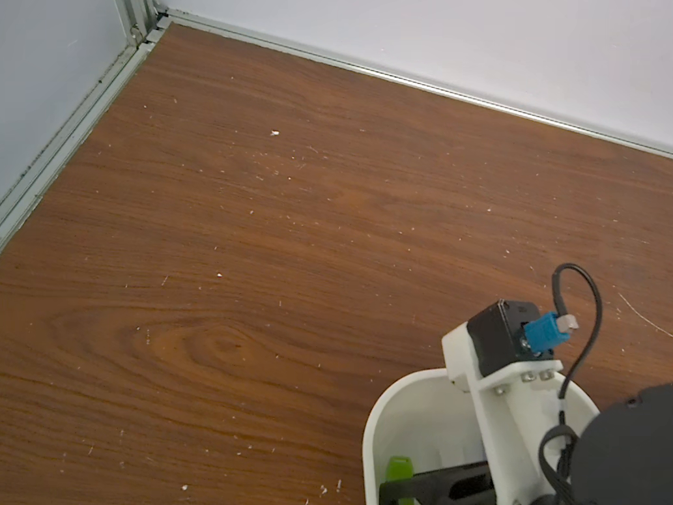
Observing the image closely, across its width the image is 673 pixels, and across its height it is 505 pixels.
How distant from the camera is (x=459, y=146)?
503 mm

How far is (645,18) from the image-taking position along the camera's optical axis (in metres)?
0.46

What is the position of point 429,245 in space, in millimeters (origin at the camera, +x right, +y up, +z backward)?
(92, 4, -417)

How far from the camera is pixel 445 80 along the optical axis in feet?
1.87

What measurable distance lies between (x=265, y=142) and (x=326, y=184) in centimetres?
7.9

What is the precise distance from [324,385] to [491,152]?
328mm

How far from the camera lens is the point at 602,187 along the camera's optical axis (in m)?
0.49

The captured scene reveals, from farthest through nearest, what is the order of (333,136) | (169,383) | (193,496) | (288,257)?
(333,136) > (288,257) > (169,383) > (193,496)

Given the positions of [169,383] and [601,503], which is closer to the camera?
[601,503]

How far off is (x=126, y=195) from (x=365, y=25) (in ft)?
1.08

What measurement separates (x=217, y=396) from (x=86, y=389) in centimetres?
8.6

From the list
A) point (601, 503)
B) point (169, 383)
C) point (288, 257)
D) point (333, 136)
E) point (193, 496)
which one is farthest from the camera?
point (333, 136)

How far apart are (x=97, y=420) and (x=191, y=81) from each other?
348 millimetres

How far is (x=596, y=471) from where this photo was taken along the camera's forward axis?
4.17 inches

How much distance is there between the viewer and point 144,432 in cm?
31.0

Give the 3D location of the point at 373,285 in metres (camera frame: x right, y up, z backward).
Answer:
(0.035, -0.029, -0.387)

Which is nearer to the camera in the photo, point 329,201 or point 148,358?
point 148,358

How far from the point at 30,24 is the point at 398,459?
0.48 meters

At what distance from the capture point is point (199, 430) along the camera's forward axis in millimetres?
311

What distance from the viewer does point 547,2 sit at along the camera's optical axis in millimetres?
477

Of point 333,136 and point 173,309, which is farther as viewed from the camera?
point 333,136

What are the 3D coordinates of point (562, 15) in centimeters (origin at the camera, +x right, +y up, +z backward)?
(25.6, 24.8, -48.0)

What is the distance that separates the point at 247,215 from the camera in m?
0.42
